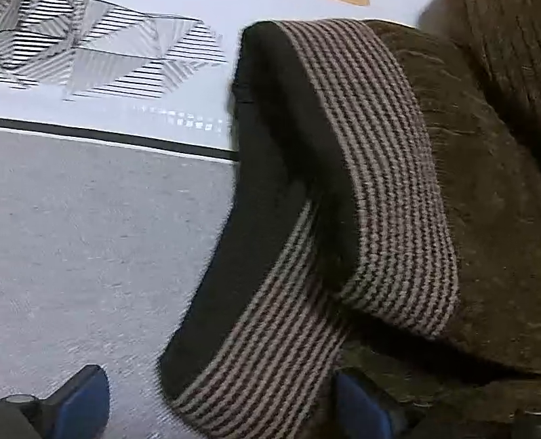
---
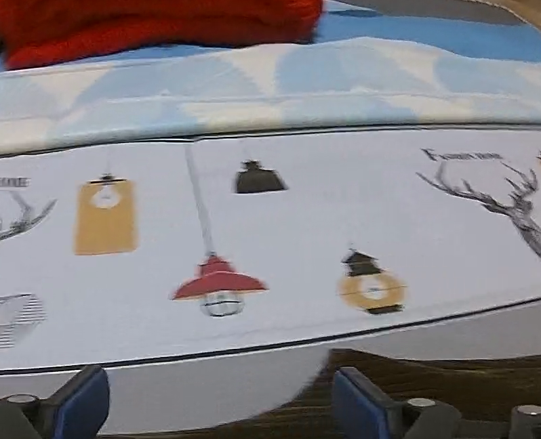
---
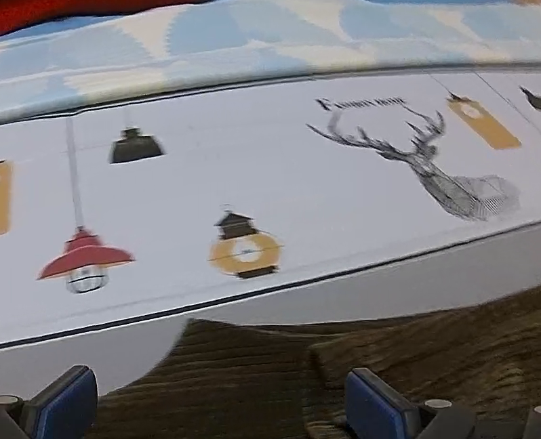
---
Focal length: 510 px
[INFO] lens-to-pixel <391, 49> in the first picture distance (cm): 17.9
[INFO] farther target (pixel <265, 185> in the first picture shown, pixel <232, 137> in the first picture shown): pixel <232, 137> in the first picture shown
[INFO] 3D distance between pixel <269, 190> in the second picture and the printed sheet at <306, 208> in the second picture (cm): 4.6
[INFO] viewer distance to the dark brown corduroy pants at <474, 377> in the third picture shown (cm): 30.9
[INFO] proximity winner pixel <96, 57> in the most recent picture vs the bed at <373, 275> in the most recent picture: bed at <373, 275> in the most recent picture
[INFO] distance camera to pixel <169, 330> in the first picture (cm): 16.3
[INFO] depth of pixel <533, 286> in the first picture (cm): 16.4
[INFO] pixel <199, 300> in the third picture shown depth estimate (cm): 37.5
